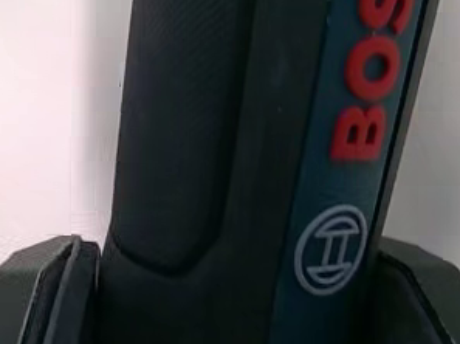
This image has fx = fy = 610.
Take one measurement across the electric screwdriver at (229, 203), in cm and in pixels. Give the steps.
Real size: about 3.3 cm
Edges: (115, 190), (381, 222)
Size in pixels = sqrt((381 - 115)^2 + (222 - 190)^2) = 268 px
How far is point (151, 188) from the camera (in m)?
0.073
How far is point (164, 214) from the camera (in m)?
0.072
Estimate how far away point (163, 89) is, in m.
0.070
